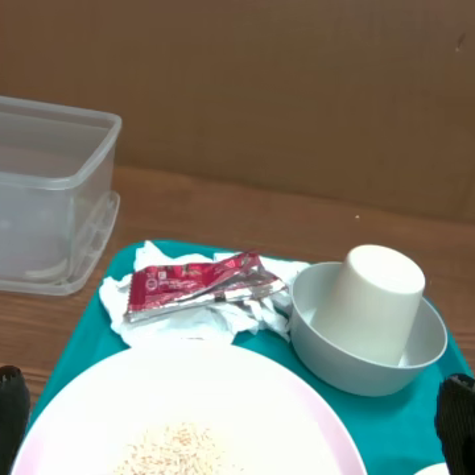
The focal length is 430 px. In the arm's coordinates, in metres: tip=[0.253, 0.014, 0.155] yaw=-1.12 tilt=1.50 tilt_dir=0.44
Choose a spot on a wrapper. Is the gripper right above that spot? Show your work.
Wrapper: at (194, 280)
Going straight down, the gripper lands: below the picture
Error right in the picture ≈ -0.010 m
Error up in the picture ≈ 0.209 m
Picture right, in the arm's axes = (cos(yaw), sin(yaw)) = (cos(-1.12), sin(-1.12)) = (0.436, -0.900)
Picture up, in the arm's axes = (-sin(yaw), cos(yaw)) = (0.900, 0.436)
Move = error right · picture right + error up · picture up = -0.010 · (0.436, -0.900) + 0.209 · (0.900, 0.436) = (0.184, 0.100) m
Target = tip + move = (0.253, 0.014) + (0.184, 0.100) = (0.437, 0.114) m
Distance to move = √(0.184² + 0.100²) = 0.209 m
Lined up (within 0.02 m)? 0.209 ≥ 0.02, so no
